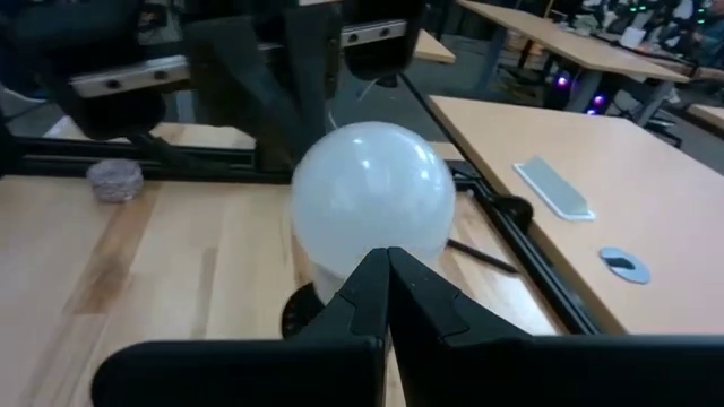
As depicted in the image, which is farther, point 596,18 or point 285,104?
point 596,18

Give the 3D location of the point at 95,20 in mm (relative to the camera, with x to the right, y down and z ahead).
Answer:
(-105, -72, 145)

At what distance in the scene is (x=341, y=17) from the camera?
0.567 feet

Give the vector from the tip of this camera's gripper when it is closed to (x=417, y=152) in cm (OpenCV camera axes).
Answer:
(0.8, -3.4, 1.1)

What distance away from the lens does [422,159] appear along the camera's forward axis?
0.391 ft

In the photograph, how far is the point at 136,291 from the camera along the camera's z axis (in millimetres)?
386

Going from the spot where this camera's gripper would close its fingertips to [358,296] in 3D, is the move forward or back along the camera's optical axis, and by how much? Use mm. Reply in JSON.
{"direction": "back", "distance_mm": 36}

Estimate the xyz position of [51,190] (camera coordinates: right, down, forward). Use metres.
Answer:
(-0.404, -0.013, 0.478)

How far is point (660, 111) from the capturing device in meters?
3.249

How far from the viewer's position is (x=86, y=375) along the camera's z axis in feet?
1.027

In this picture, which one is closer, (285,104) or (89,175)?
(285,104)

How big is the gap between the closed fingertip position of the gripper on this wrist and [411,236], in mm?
12

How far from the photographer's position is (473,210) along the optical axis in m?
0.621

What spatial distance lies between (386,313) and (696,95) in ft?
12.062

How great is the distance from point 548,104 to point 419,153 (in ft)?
11.815

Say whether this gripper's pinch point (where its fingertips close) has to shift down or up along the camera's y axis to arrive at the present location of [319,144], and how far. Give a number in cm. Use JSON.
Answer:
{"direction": "up", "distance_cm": 3.7}

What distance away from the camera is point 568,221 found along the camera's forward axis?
640mm

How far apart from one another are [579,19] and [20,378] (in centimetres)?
352.5

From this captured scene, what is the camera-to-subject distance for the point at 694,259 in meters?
0.616

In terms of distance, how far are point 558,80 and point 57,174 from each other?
3564mm

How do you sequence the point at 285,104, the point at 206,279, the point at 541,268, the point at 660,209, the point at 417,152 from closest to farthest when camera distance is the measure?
the point at 417,152 → the point at 285,104 → the point at 206,279 → the point at 541,268 → the point at 660,209

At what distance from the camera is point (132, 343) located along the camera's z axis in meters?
0.343

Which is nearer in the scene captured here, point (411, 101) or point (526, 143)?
point (526, 143)

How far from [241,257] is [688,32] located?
11.603ft

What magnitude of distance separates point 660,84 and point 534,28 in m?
0.988

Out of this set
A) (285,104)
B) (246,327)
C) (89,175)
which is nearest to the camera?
(285,104)

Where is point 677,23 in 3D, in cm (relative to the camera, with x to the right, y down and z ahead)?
(236.3, -132.1, 272.5)
